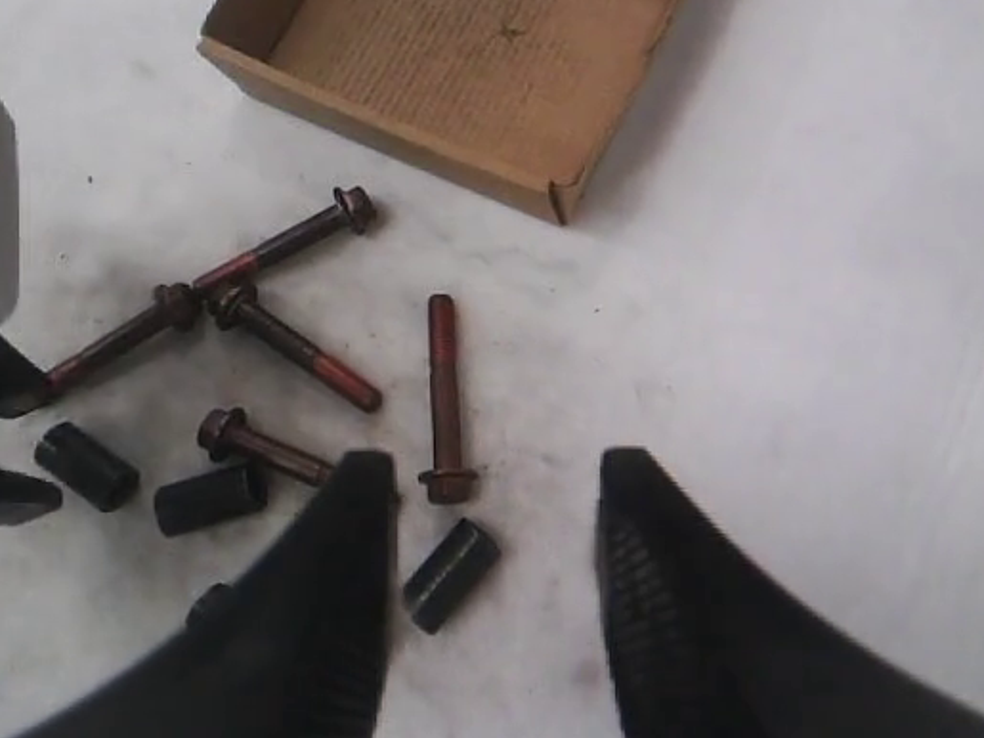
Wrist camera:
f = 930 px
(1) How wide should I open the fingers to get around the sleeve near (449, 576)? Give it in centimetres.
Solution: 1.7 centimetres
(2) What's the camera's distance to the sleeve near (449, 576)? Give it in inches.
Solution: 12.0 inches
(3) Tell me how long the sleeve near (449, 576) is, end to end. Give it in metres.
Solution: 0.036 metres
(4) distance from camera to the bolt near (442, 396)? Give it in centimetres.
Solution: 32.8 centimetres
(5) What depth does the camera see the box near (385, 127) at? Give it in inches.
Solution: 13.1 inches
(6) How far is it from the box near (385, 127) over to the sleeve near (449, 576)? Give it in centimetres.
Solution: 15.5 centimetres
